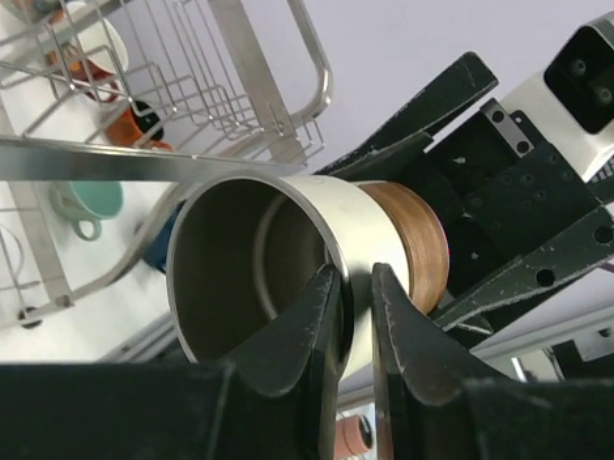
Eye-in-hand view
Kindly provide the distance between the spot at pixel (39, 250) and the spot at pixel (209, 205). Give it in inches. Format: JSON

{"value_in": 18.1}

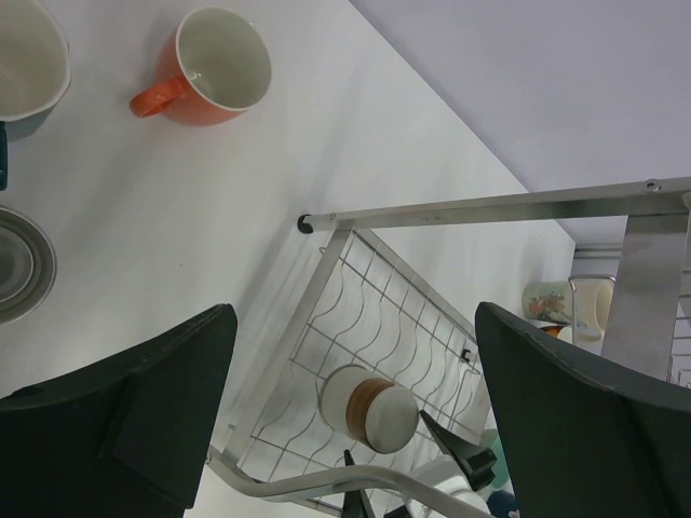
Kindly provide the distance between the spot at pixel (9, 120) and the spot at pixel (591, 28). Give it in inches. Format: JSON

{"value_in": 22.6}

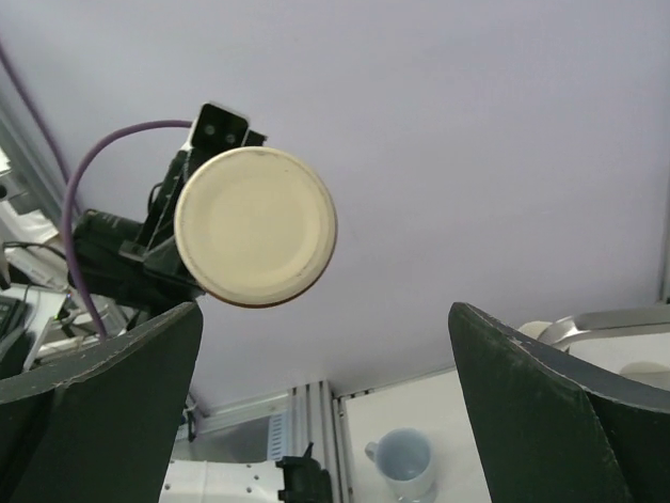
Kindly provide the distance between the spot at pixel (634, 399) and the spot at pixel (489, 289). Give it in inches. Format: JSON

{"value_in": 31.1}

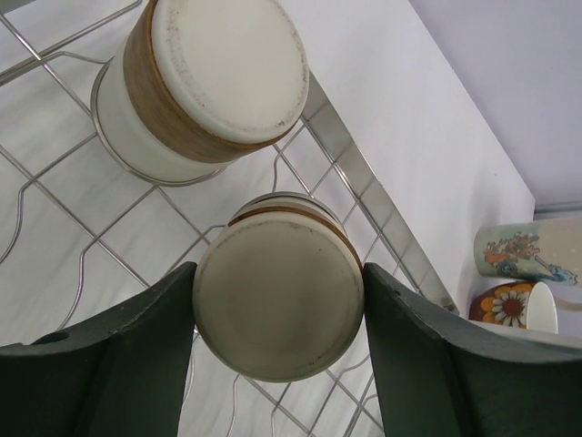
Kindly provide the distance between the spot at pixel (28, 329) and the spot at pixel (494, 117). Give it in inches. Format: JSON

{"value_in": 25.5}

